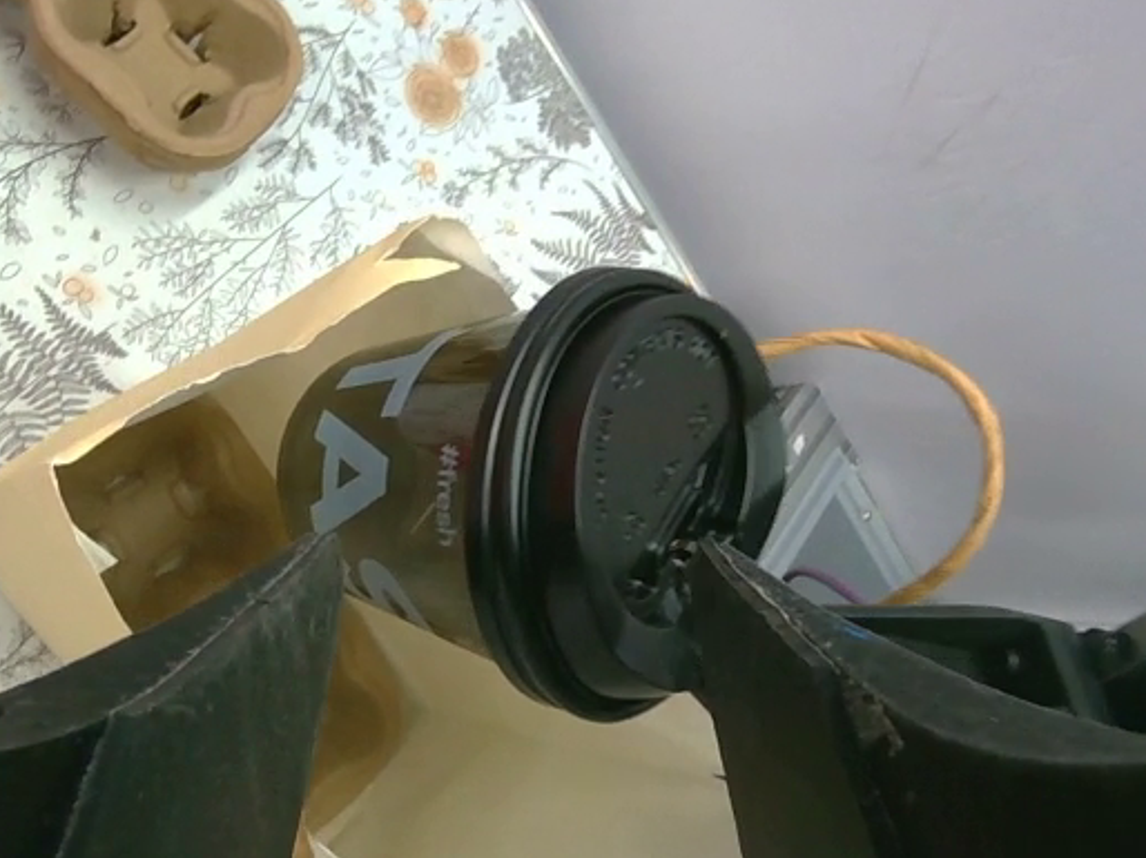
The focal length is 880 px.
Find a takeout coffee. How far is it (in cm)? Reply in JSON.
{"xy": [520, 475], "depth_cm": 15.2}
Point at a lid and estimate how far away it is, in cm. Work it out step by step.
Location: (627, 431)
Opposite edges: (528, 692), (701, 298)
Size in pixels = √((701 - 528)² + (692 - 298)²) = 430 px
Real size ≈ 8.2 cm
Depth = focal length × real size / size in pixels = 880 × 8.2 / 430 = 16.8 cm
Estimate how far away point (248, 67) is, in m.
0.433
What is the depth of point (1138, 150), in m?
0.481
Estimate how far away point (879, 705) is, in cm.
7.8
